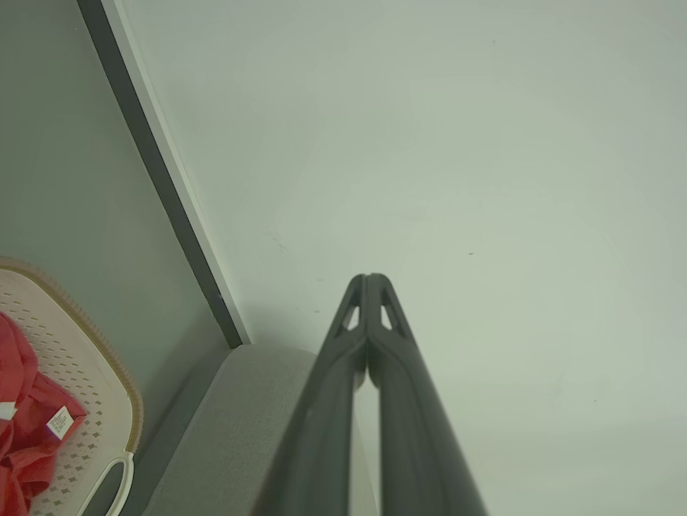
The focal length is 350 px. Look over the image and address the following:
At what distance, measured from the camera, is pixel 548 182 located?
0.577 m

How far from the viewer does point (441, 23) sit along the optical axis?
486 millimetres

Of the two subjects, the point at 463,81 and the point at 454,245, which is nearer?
the point at 463,81

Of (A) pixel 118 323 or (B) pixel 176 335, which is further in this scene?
(B) pixel 176 335

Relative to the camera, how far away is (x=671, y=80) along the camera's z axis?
47.6 cm

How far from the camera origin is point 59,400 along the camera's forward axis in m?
0.411

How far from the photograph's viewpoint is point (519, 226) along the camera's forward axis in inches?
24.54

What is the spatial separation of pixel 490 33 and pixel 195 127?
48.1 centimetres

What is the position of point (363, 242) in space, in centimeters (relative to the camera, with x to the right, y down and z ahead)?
(4.2, -3.0, 67.8)

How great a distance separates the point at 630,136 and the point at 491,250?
28.3 cm

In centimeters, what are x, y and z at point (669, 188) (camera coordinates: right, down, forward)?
(52.3, -11.3, 50.4)

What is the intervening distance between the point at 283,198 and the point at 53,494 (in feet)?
1.709

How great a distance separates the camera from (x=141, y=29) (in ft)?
1.714

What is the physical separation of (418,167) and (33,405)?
2.061ft

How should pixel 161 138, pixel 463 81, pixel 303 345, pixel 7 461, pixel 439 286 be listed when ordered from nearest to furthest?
pixel 7 461 < pixel 463 81 < pixel 161 138 < pixel 439 286 < pixel 303 345

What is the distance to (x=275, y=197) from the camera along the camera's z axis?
645mm

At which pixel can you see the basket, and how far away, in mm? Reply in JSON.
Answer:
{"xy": [99, 372], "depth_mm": 394}

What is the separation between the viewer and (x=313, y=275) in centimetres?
72.6
